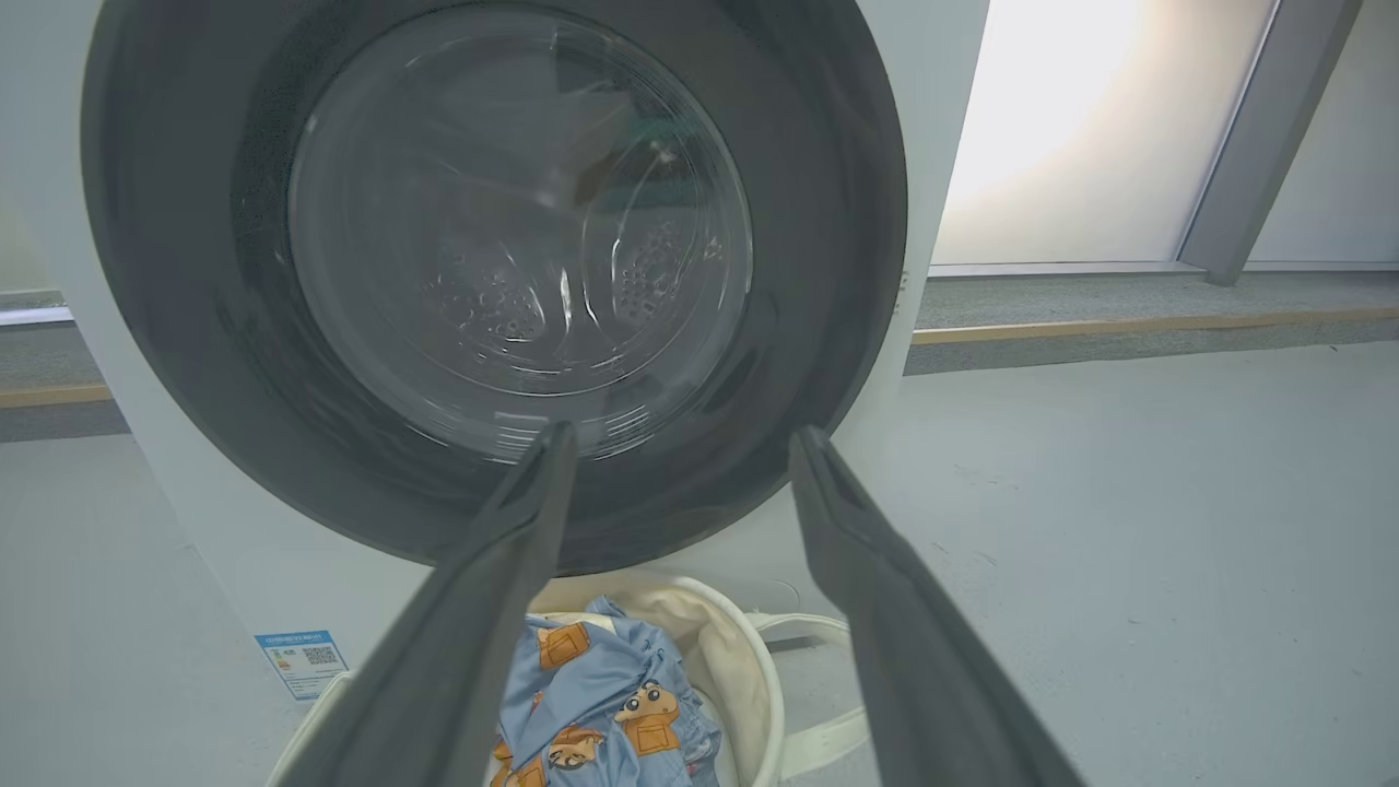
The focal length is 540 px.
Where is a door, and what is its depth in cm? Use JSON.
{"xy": [514, 242], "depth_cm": 37.8}
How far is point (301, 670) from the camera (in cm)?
51.5
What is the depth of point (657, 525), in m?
0.43
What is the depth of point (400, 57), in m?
0.30
